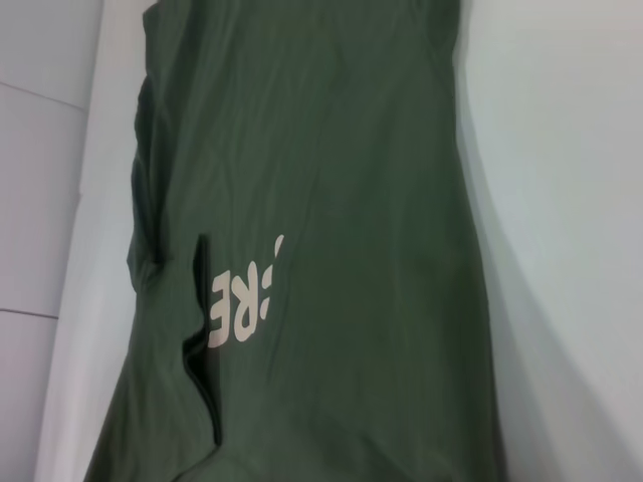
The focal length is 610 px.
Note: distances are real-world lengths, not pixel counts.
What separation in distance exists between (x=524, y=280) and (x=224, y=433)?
0.757 feet

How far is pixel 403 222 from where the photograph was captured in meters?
0.296

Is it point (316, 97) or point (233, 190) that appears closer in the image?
point (316, 97)

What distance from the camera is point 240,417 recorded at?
383 millimetres

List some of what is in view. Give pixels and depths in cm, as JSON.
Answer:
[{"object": "pale tiled floor", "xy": [40, 181], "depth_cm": 102.5}]

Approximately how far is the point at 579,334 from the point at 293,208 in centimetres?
19.1

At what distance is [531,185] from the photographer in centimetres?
26.2

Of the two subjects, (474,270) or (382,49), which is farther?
(382,49)

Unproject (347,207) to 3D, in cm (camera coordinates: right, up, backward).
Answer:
(1.1, 2.0, -33.1)

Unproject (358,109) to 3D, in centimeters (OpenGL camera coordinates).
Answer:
(1.7, 7.4, -33.7)

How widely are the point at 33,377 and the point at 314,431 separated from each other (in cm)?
76.3

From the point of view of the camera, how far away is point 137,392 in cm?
49.0

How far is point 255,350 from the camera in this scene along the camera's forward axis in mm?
382

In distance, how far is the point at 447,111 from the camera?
29.1cm

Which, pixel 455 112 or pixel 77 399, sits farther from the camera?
pixel 77 399

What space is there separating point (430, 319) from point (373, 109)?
0.121 metres

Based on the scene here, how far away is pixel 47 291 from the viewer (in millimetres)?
982

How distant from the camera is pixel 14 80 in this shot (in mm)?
1048
